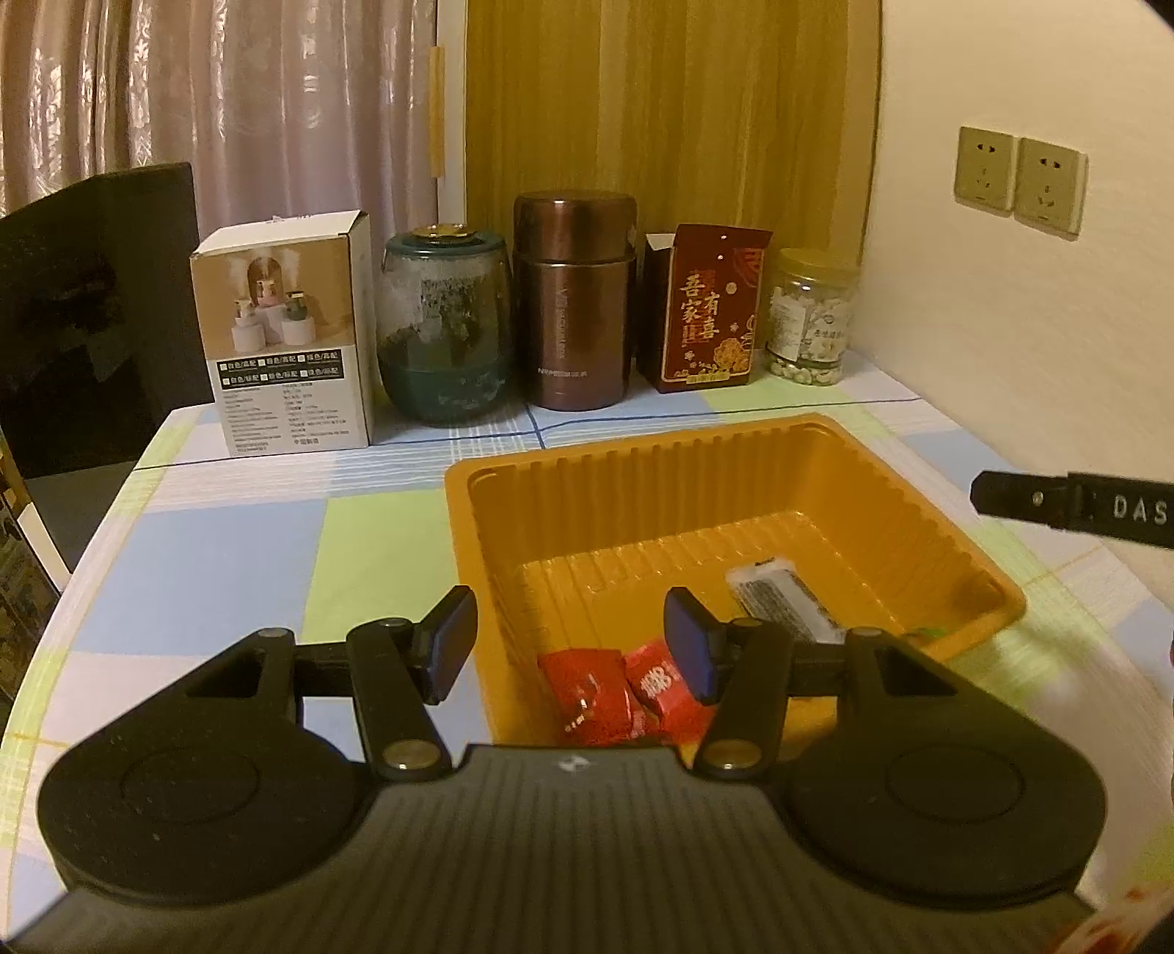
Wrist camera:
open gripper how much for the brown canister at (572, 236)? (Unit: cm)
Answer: Approximately 10.6 centimetres.
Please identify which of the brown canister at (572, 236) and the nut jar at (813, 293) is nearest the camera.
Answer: It looks like the brown canister is nearer.
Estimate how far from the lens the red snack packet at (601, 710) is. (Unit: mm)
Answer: Looks like 212 millimetres.
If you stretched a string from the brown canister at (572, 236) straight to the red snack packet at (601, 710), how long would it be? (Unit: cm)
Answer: 36.3 centimetres or so.
